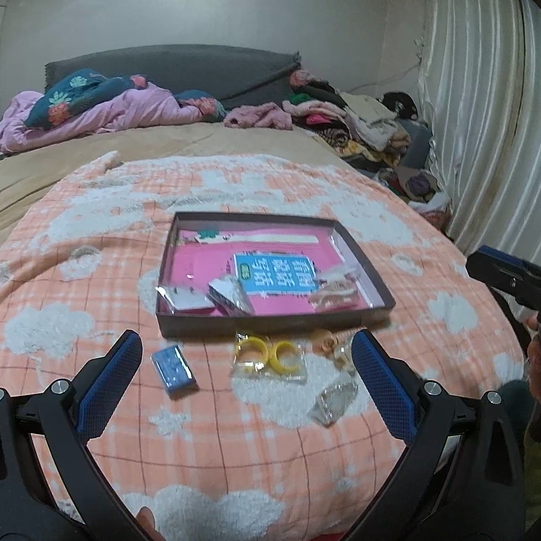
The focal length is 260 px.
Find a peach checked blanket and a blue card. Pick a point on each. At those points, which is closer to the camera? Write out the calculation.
Peach checked blanket: pixel (232, 460), depth ≈ 18.6 cm
Blue card: pixel (262, 273), depth ≈ 37.5 cm
Depths: 18.6 < 37.5
Answer: peach checked blanket
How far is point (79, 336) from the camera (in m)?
0.25
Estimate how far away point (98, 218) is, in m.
0.45
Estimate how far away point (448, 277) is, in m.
0.42
